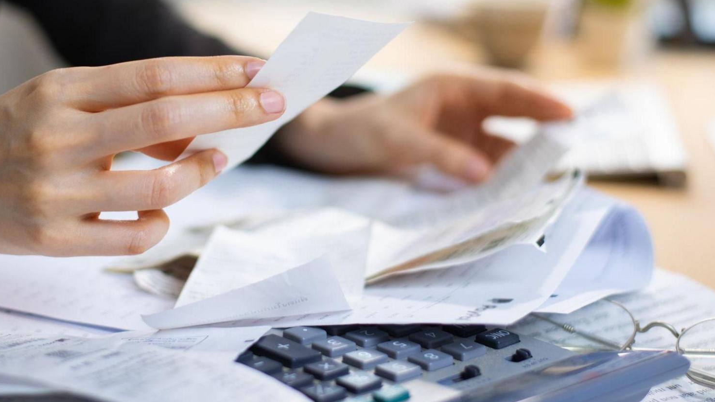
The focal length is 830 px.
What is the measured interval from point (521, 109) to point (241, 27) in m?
0.88

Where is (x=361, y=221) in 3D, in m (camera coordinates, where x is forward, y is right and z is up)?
(0.63, 0.00, -0.02)

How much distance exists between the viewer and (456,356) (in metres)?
0.40

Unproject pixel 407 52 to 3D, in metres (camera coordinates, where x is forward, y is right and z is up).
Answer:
(1.47, 0.09, 0.26)

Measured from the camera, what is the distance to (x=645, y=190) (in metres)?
0.85

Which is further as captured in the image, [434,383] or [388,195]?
[388,195]

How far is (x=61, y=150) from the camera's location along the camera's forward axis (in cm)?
43

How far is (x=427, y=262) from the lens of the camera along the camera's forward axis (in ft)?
1.70

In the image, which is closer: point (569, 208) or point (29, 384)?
point (29, 384)

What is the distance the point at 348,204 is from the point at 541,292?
0.32m

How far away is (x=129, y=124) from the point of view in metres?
0.42

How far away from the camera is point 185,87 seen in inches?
17.6

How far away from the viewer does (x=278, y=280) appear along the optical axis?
434mm

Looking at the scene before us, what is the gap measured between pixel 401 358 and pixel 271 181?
48 cm

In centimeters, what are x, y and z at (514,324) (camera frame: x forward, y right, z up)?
(46, 9, -7)

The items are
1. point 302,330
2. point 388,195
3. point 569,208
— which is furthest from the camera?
point 388,195

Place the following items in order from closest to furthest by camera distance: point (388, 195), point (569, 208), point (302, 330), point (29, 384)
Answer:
1. point (29, 384)
2. point (302, 330)
3. point (569, 208)
4. point (388, 195)

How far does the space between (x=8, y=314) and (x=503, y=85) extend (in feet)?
1.80

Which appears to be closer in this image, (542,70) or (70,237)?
(70,237)

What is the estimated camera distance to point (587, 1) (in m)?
1.49

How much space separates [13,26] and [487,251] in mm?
1960

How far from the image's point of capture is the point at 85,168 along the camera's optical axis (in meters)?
0.44
